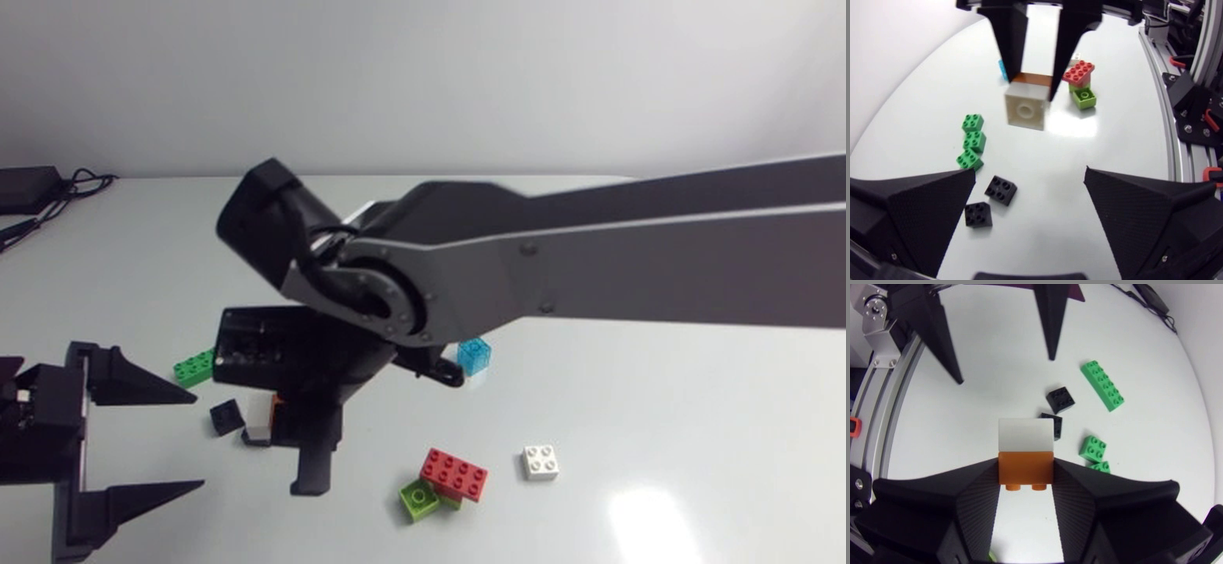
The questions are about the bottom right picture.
Operator: Next: depth of point (920, 463) minus depth of the orange brick at (1025, 473). Use cm.
Robot: 10.5
Operator: At what distance from the camera does the white brick at (1025, 436) appear? Use cm.
Robot: 9.9
Operator: What's the front-to-back distance from point (1121, 450) to point (1103, 311), relative to the camera? Use cm.
Robot: 13.4
Operator: Estimate the camera's range to point (1169, 483). Use cm.
Robot: 4.1
Operator: In three-dimensional space, how far apart are point (1121, 450) and the white brick at (1025, 436)? Use cm.
Robot: 24.2
Operator: please estimate depth for point (890, 401)
Use cm.
Robot: 18.1
Operator: Report the point-to-point distance between point (934, 324) and the orange brick at (1025, 473). Use cm.
Robot: 11.4
Operator: Estimate depth: point (944, 339). Use cm.
Robot: 10.6
